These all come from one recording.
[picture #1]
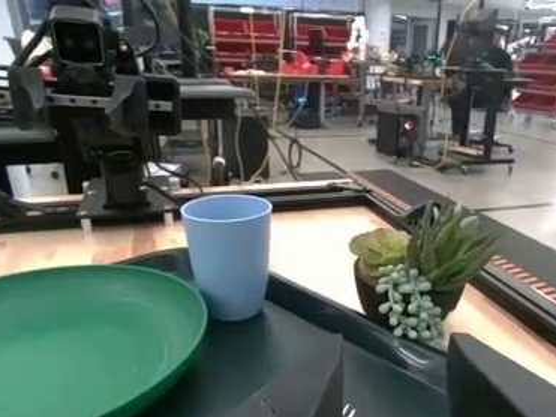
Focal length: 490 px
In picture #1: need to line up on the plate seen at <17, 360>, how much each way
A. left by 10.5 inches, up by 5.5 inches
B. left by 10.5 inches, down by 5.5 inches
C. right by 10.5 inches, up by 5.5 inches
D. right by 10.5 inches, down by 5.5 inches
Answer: B
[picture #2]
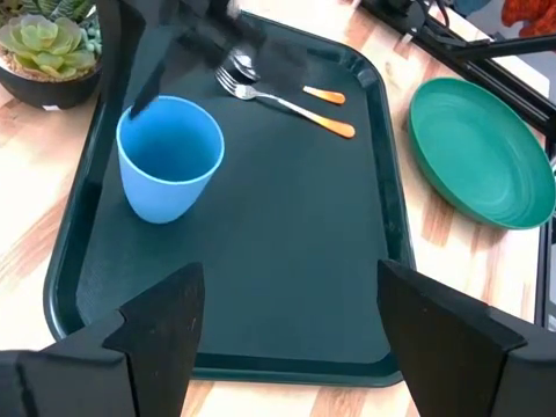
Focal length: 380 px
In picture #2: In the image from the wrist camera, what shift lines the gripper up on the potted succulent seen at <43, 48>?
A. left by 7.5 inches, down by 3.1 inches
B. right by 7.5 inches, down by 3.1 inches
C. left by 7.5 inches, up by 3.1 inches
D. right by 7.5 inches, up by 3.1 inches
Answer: C
